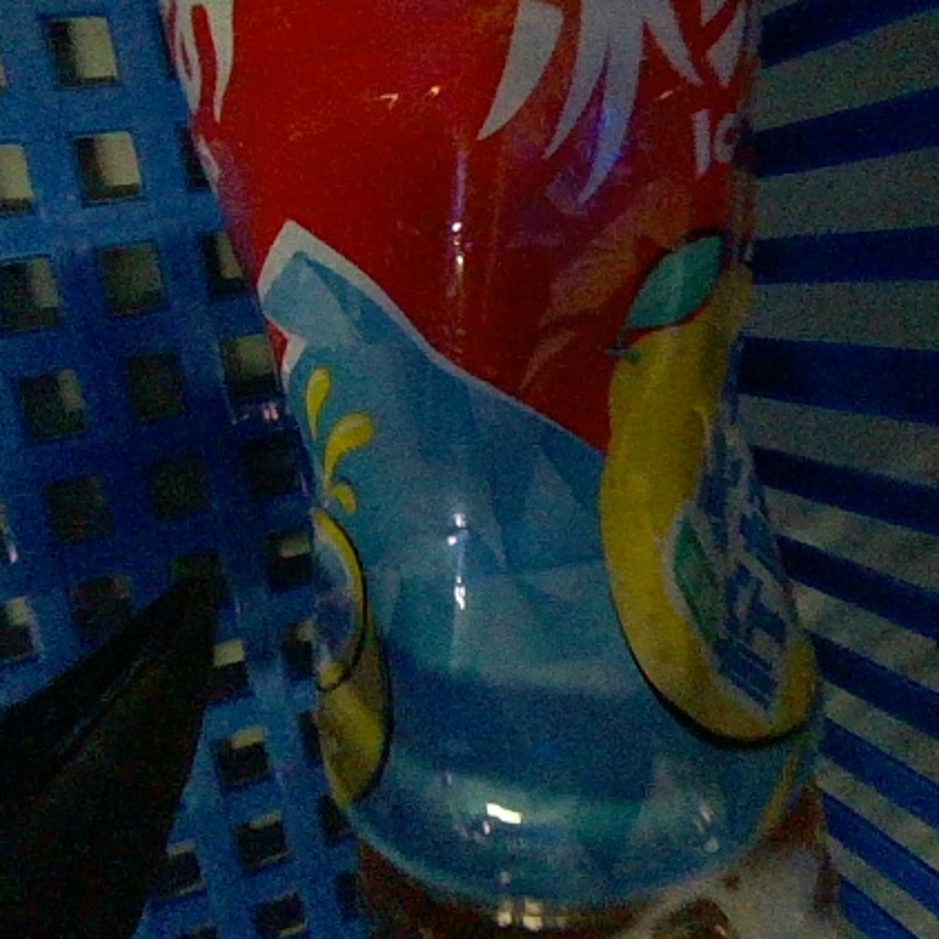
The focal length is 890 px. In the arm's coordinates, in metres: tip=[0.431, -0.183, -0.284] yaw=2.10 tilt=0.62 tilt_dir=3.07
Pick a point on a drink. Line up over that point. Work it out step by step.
Drink: pixel (468, 83)
Where the gripper would land: (566, 614)
Offset right in the image ≈ -0.020 m
Offset up in the image ≈ 0.050 m
Image right, in the arm's axes = (cos(yaw), sin(yaw)) = (cos(2.10), sin(2.10)) = (-0.505, 0.863)
Image up, in the arm's axes = (-sin(yaw), cos(yaw)) = (-0.863, -0.505)
Move = offset right × image right + offset up × image up = -0.020 × (-0.505, 0.863) + 0.050 × (-0.863, -0.505) = (-0.033, -0.043) m
Target = tip + move = (0.431, -0.183) + (-0.033, -0.043) = (0.398, -0.226) m
Length of the move = √((-0.033)² + (-0.043)²) = 0.054 m
Lined up before moving (within 0.02 m)? 0.054 ≥ 0.02, so no
